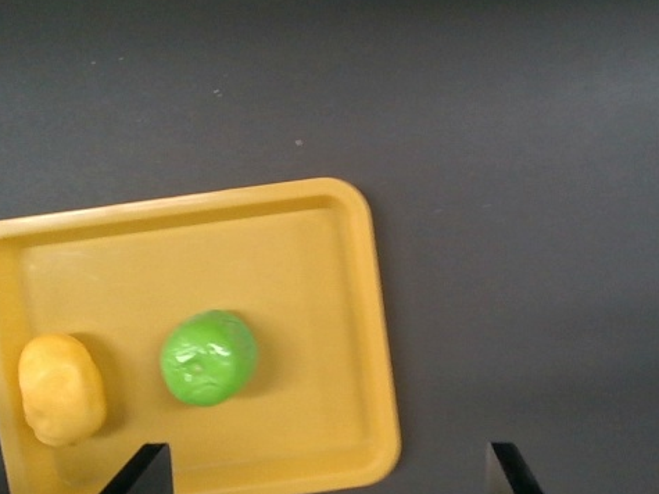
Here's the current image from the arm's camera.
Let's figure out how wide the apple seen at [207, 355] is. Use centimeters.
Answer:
~7.8 centimeters
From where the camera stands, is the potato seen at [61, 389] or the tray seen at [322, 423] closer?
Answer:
The potato
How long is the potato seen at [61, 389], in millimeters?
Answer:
~86 millimeters
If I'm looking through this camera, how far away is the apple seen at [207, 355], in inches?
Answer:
~15.9 inches
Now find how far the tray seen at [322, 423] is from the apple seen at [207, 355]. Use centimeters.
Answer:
~13.1 centimeters
